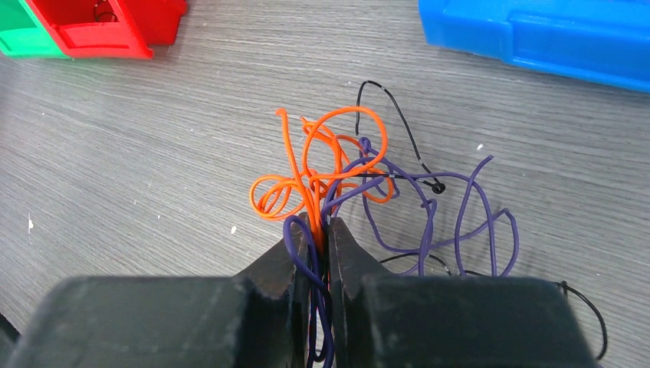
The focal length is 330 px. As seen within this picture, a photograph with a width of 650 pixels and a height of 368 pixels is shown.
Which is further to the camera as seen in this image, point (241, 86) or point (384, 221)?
point (241, 86)

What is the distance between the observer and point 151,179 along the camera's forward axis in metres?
0.29

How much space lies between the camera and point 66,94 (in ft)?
1.20

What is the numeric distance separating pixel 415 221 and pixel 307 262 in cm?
10.6

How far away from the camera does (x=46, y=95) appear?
38.4 cm

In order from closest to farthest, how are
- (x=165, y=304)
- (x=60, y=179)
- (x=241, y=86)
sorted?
(x=165, y=304), (x=241, y=86), (x=60, y=179)

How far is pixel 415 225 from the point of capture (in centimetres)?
19.1

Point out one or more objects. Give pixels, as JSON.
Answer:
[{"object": "thin black strand", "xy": [405, 123]}]

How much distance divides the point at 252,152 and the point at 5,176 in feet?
1.18

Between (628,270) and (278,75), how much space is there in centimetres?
23.3

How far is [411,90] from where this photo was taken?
20.4 cm

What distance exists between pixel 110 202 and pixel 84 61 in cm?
17.3

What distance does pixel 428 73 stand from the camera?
0.20 meters

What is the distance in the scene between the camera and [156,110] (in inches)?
11.76

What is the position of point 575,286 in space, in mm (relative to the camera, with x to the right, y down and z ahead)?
(119, 48, 156)

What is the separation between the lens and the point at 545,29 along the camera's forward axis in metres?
0.13

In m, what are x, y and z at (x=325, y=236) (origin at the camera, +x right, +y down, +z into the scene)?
(-0.001, 0.019, 0.121)

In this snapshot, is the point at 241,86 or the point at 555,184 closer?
the point at 555,184
